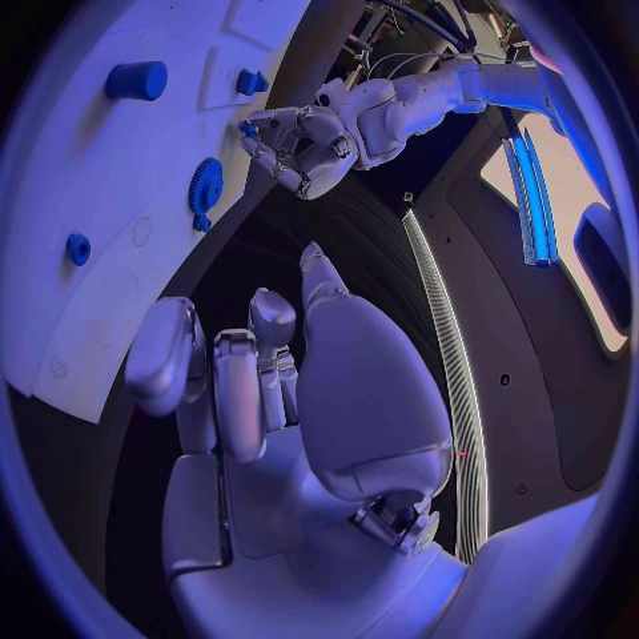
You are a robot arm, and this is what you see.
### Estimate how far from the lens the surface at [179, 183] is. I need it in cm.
~11.9cm.

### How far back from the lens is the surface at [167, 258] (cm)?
~14.4cm.

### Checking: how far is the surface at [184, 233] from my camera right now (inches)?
~6.2in.

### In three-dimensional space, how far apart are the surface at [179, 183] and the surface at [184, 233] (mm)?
~50mm.

